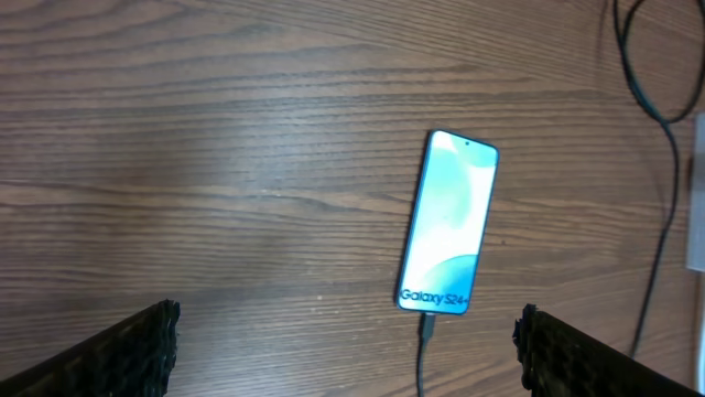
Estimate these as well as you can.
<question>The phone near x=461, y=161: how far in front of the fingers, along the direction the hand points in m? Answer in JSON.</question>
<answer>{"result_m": 0.226}</answer>
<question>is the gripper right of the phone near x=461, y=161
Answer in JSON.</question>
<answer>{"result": false}</answer>
